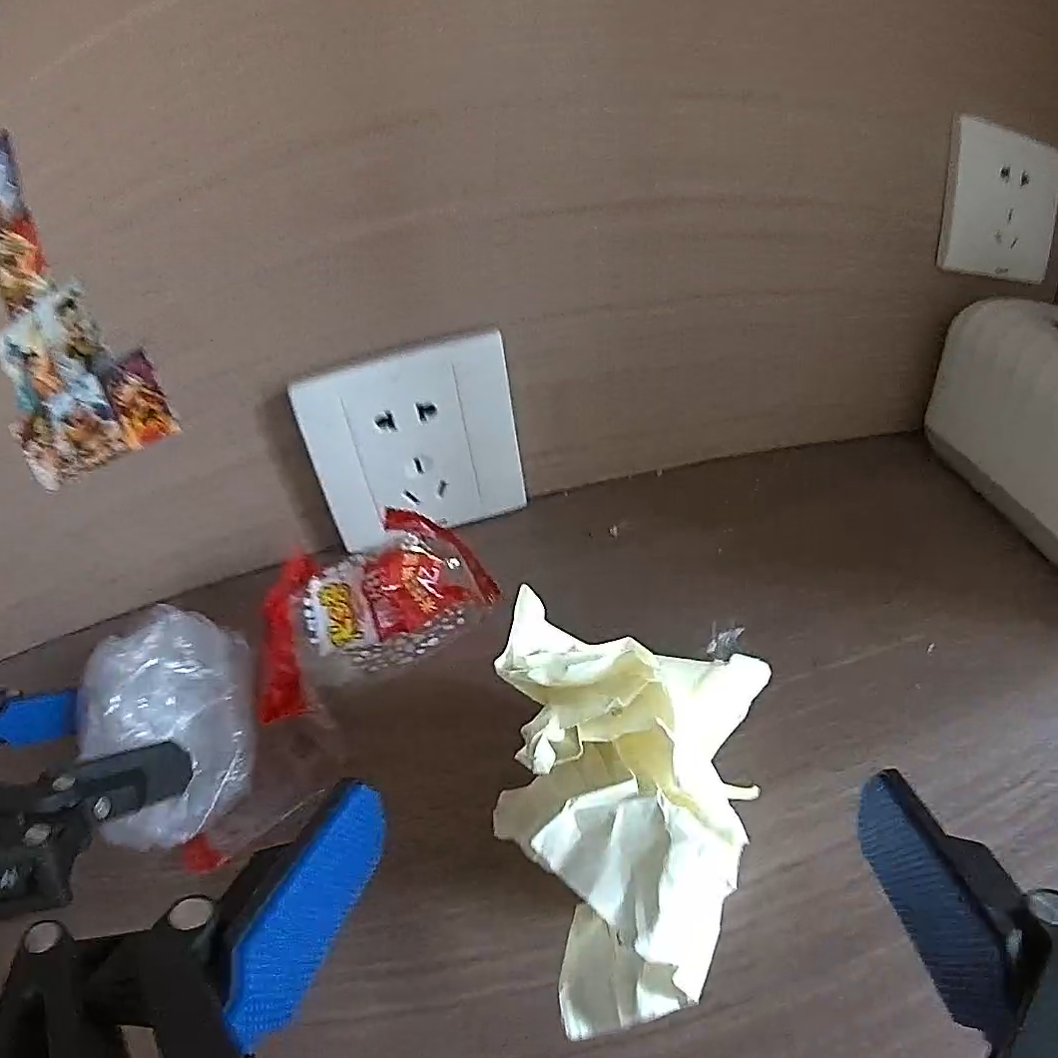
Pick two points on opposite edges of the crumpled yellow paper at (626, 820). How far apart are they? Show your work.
Real span ≈ 5.5 cm
Opposite edges: (496, 807), (747, 832)
Span in the image = sqrt((747 - 496)^2 + (832 - 807)^2) = 252 px
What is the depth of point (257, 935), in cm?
6.5
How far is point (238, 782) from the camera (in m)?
0.17
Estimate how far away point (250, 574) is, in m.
0.25
